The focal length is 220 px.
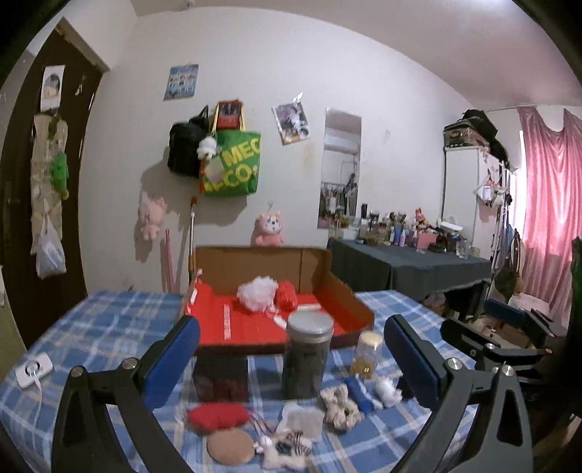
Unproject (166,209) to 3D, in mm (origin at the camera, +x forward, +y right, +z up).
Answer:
(1233, -788, 271)

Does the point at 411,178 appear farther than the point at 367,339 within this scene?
Yes

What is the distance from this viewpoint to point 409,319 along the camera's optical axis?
50.8 cm

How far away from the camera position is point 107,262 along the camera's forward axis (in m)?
1.18

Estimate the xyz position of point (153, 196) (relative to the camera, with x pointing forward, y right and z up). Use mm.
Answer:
(1189, -876, 353)

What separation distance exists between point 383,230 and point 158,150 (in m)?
1.57

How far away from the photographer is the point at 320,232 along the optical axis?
5.073ft

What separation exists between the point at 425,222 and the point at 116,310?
1986mm

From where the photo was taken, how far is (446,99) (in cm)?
157.2

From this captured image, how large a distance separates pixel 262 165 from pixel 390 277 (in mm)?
999

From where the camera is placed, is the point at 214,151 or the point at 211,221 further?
the point at 211,221

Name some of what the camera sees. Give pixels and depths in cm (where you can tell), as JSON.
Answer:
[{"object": "dark block", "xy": [221, 378], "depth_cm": 22.6}, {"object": "round tan puff", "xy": [230, 446]}]

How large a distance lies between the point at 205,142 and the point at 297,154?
0.62m

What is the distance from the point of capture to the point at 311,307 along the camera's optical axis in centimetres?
56.7

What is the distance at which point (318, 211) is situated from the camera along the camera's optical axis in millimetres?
1506

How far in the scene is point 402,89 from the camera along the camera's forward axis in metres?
1.44

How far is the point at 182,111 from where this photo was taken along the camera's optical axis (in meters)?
1.10

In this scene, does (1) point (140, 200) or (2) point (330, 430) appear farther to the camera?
(1) point (140, 200)
